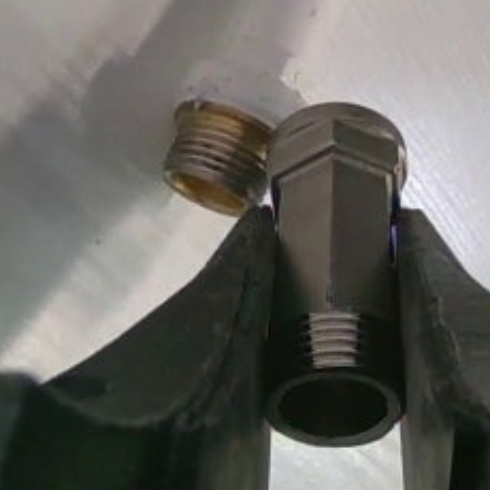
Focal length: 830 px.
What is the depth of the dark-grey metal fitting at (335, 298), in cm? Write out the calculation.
Actual size ≈ 5.6 cm
Edges: (334, 446), (337, 105)
Apparent size = √((337 - 334)² + (446 - 105)²) = 341 px
Depth = focal length × actual size / apparent size = 830 × 5.6 / 341 = 13.6 cm
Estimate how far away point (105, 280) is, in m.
0.156
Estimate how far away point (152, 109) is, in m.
0.165
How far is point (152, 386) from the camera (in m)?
0.075
